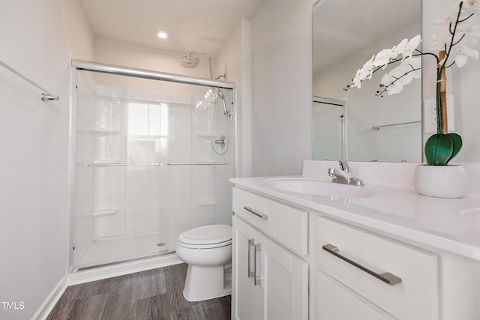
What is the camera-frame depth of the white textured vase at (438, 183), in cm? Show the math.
Edges: (413, 180), (468, 181)
True size across the line of sight ≈ 16.8 cm
Size in the image = √((468 − 413)² + (181 − 180)²) = 55 px
Focal length ≈ 210 px
Distance = focal length × true size ÷ size in the image = 210 × 16.8 ÷ 55 = 64.1 cm
